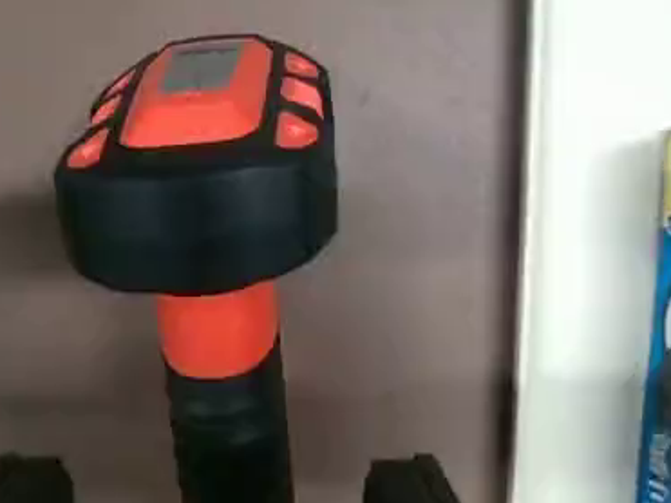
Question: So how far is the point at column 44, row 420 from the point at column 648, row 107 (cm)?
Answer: 23.6 centimeters.

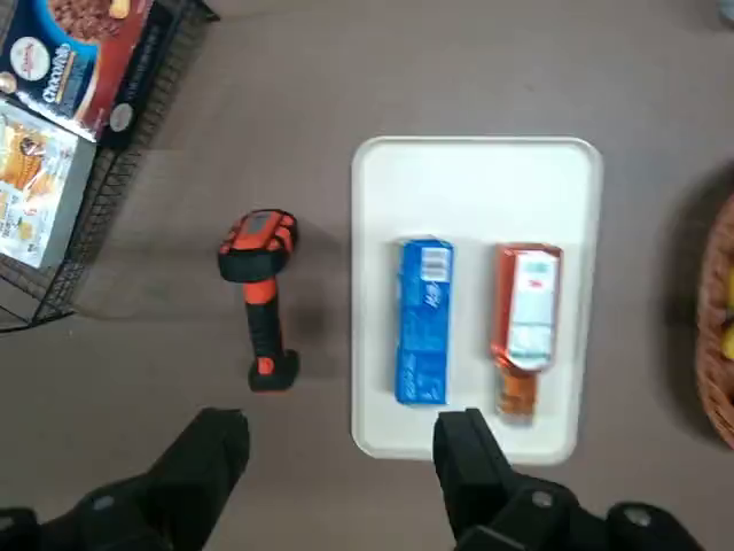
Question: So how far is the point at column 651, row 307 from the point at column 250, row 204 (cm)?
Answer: 47.2 centimeters.

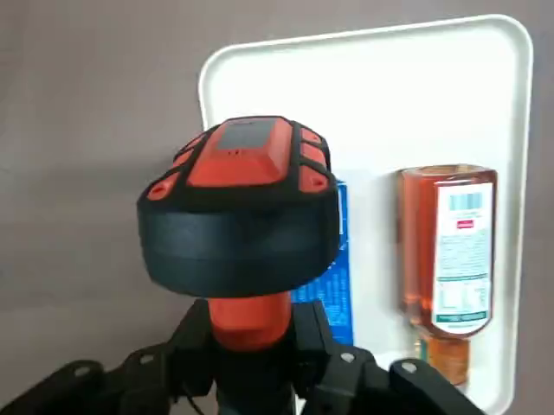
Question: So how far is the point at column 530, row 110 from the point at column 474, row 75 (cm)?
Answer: 5.7 centimeters.

